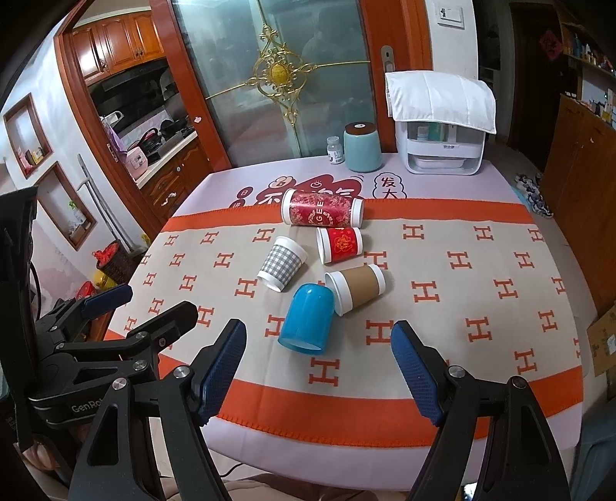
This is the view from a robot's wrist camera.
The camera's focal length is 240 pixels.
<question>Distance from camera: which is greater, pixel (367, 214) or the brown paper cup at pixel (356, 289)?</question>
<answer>pixel (367, 214)</answer>
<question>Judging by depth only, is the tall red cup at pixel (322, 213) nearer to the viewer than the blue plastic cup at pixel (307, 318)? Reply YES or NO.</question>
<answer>NO</answer>
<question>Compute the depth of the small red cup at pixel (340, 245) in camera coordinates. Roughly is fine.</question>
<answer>43 centimeters</answer>
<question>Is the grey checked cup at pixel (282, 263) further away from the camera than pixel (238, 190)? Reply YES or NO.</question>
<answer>NO</answer>
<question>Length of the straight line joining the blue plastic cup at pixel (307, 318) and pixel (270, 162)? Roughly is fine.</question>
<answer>70 centimeters</answer>
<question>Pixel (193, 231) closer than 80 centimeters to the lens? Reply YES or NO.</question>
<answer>YES</answer>
